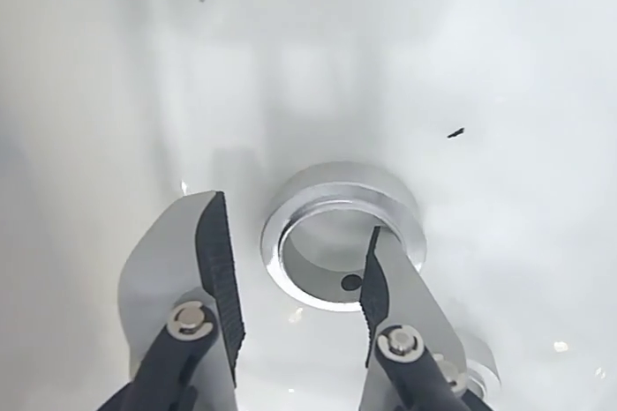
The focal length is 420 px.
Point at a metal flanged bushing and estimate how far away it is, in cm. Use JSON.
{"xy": [319, 225], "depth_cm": 13.5}
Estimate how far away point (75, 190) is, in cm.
14.2
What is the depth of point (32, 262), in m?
0.14
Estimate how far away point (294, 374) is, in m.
0.19
